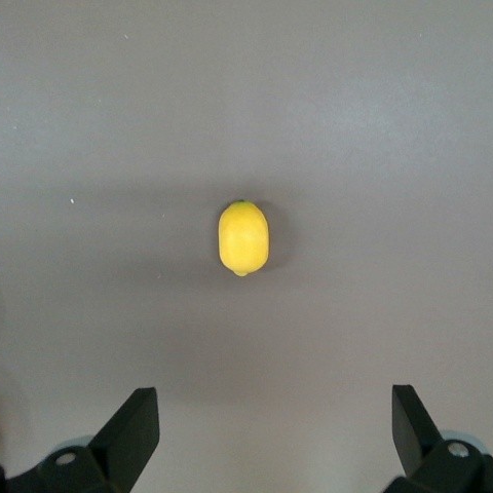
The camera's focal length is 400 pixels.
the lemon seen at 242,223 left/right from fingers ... 5.3 centimetres left
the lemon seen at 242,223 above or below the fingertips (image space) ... above
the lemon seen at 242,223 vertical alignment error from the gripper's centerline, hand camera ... 5.4 centimetres up
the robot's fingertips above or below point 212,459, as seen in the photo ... above
